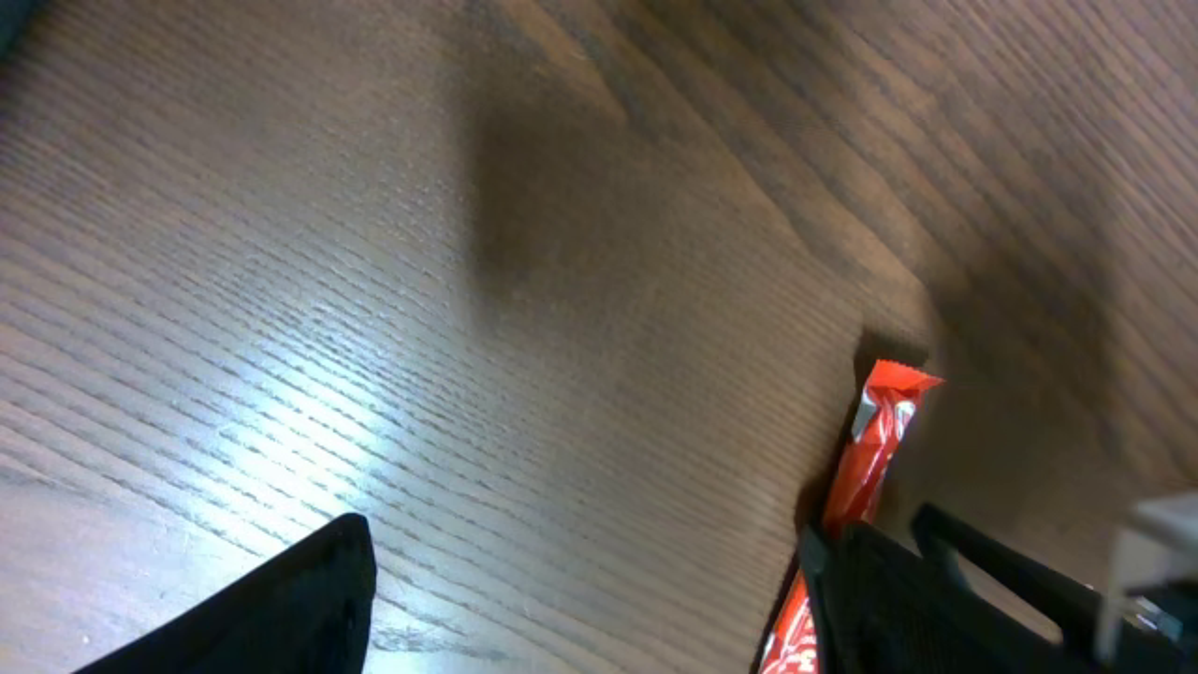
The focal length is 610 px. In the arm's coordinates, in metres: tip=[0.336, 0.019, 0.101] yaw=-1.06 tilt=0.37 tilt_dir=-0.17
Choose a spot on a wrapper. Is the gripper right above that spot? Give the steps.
Wrapper: pixel (895, 384)
Where the gripper would land: (521, 380)
Offset right in the picture ≈ 0.136 m
Offset up in the picture ≈ -0.005 m
Picture right, in the arm's axes = (cos(yaw), sin(yaw)) = (cos(-1.06), sin(-1.06)) = (0.489, -0.872)
Picture up, in the arm's axes = (-sin(yaw), cos(yaw)) = (0.872, 0.489)
Move = offset right · picture right + offset up · picture up = 0.136 · (0.489, -0.872) + (-0.005) · (0.872, 0.489) = (0.062, -0.121) m
New position = tip + move = (0.336, 0.019) + (0.062, -0.121) = (0.398, -0.102) m
Length of the move = √(0.062² + (-0.121)²) = 0.136 m
Lined up (within 0.02 m)? 0.136 ≥ 0.02, so no
